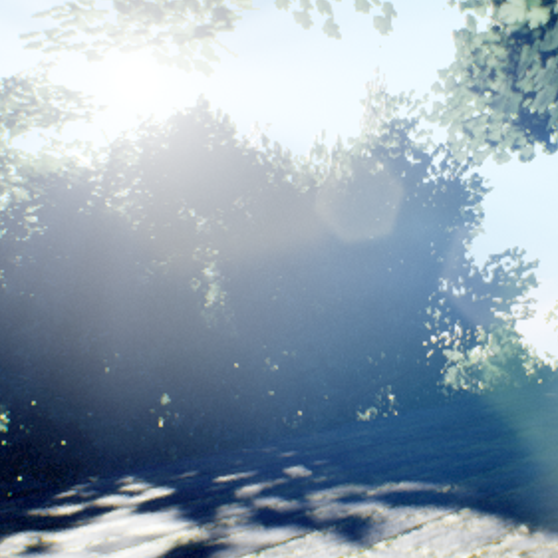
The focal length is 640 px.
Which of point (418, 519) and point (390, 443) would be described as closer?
point (418, 519)

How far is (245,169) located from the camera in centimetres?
2237

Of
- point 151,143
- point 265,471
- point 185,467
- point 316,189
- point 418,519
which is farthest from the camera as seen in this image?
point 151,143

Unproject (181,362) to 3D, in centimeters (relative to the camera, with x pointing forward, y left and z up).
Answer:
(2189, 286, -261)

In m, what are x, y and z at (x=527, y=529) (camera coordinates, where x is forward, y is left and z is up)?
(1.70, -0.69, -0.69)

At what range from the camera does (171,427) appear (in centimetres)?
2212

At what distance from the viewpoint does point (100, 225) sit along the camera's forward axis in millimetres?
22014

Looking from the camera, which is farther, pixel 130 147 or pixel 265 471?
pixel 130 147

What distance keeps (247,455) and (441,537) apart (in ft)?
13.3

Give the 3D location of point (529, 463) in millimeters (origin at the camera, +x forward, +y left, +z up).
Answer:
(2713, -1114, -822)

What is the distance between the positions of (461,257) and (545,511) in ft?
70.2

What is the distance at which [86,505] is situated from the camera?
419 cm

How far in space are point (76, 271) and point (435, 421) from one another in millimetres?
17268

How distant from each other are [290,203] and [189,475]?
1828 centimetres

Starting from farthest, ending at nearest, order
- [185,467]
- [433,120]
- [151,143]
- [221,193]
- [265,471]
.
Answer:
[151,143] → [221,193] → [433,120] → [185,467] → [265,471]

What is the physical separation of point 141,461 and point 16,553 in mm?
20110

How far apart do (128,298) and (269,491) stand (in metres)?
19.0

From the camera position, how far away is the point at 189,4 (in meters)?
11.3

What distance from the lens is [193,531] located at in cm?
267

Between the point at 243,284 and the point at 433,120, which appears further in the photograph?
the point at 243,284

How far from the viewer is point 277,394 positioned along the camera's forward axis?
24179 mm

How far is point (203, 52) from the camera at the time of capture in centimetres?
1145

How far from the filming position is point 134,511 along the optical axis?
11.6 feet
